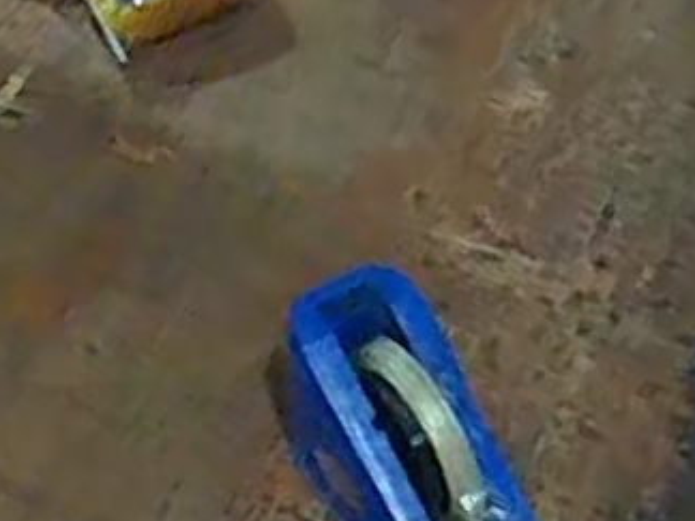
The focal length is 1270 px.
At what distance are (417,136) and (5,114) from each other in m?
0.280

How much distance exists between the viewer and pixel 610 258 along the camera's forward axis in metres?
0.761

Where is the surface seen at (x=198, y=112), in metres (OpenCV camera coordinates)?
(-0.100, -0.099, 0.843)

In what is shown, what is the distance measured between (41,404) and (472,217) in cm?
28.3

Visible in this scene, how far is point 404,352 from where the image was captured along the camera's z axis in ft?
1.973

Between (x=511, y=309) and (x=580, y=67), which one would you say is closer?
(x=511, y=309)

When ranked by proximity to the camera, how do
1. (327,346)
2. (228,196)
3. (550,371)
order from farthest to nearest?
(228,196) > (550,371) > (327,346)

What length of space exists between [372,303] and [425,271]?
5.80 inches

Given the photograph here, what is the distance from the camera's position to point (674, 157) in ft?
2.677

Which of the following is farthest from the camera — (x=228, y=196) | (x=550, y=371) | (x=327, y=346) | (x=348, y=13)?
(x=348, y=13)

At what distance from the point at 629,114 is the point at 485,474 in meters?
0.328

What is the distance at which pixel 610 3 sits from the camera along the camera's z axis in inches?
34.82

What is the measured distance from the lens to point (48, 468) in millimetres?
681

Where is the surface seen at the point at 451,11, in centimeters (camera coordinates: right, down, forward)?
(7.3, -17.5, 89.6)

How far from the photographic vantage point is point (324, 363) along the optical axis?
24.21 inches

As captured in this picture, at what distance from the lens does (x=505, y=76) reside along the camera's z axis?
85.6 cm

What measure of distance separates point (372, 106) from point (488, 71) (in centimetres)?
8.3

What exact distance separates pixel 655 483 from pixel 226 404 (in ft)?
0.767

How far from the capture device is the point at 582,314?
0.737 m

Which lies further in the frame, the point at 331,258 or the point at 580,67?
the point at 580,67

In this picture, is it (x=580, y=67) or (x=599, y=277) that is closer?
(x=599, y=277)

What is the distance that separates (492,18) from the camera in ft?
2.918

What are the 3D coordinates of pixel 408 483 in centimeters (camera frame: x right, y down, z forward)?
(2.8, 10.4, 59.3)
